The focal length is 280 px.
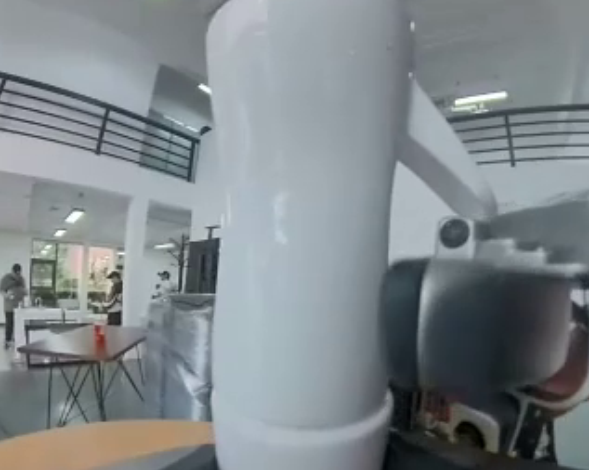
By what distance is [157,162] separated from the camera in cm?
542.7

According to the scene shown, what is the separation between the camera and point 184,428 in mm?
781

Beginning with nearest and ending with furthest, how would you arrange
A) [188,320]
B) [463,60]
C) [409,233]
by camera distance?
1. [188,320]
2. [409,233]
3. [463,60]

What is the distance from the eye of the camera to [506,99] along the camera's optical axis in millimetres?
6427

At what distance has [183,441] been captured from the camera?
69.7cm

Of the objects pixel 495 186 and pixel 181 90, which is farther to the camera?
pixel 181 90

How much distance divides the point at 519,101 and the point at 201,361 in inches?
371.30

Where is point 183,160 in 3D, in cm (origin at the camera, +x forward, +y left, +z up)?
(582.8, 234.3, 163.6)

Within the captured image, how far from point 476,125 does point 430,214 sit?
305.1 centimetres

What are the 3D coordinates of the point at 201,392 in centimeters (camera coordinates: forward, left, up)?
(140.3, 55.2, -89.9)

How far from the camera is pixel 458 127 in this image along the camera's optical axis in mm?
4612

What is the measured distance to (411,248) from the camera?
108.65 inches

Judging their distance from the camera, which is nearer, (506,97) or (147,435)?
(147,435)

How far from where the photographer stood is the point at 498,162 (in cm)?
394.4

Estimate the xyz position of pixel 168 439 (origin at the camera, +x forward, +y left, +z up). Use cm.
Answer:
(69.8, 41.8, -63.9)

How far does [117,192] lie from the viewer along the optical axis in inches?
176.11

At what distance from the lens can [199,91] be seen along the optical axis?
7.070 m

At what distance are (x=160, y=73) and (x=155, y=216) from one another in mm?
3460

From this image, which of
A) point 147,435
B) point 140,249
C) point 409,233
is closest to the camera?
point 147,435

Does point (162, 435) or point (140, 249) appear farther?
point (140, 249)

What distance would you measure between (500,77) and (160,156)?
822.0 centimetres

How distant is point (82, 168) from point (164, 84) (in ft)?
11.794

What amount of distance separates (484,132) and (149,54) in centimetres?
652.4
